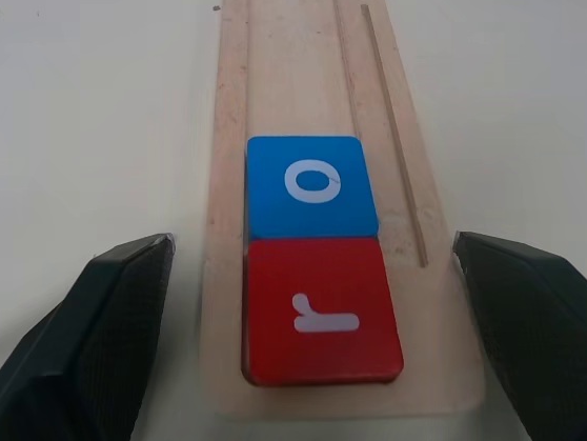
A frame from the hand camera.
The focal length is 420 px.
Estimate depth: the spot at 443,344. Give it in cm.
9.5 cm.
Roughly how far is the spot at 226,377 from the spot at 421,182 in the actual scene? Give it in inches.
My estimate is 2.9 in.
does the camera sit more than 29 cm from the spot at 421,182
No
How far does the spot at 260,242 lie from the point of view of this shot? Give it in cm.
The depth is 9.3 cm.
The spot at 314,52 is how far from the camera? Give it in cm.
Approximately 14.4 cm.
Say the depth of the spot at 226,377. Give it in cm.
Roughly 8.5 cm.
